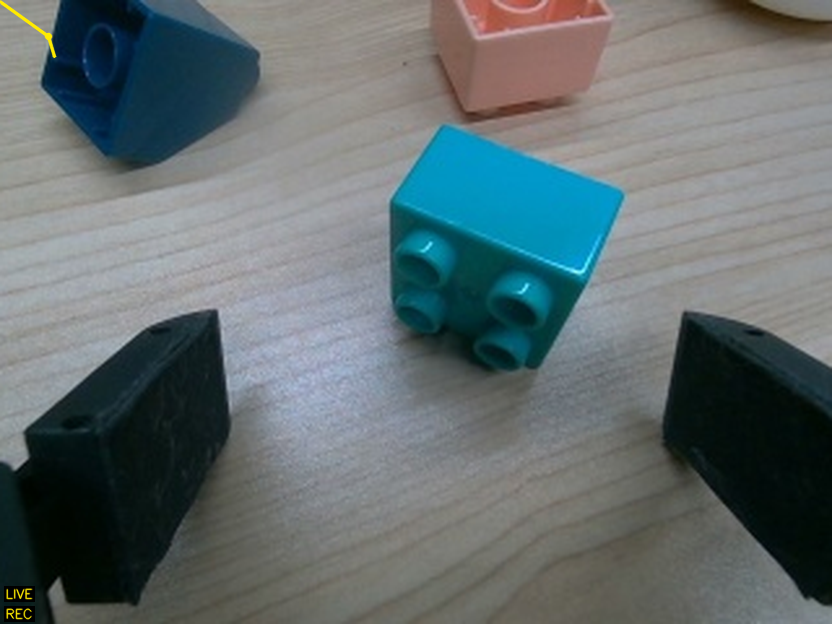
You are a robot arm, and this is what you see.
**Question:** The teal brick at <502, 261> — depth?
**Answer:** 8.5 cm

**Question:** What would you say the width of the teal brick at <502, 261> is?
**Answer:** 3.1 cm

